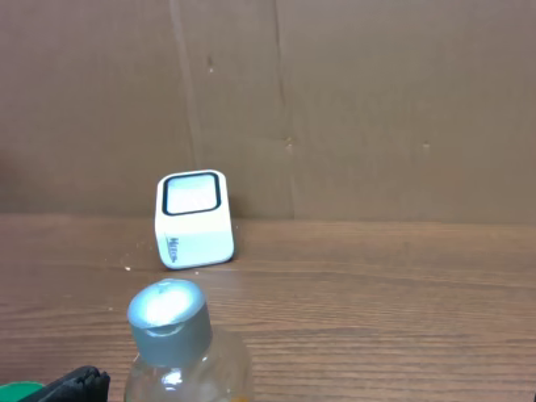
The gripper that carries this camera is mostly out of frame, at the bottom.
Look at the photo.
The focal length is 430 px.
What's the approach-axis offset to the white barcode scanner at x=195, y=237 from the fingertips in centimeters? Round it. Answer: approximately 39 cm
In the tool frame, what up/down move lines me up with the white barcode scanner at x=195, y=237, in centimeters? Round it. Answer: 14 cm down
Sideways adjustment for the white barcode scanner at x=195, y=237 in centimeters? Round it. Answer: 17 cm left
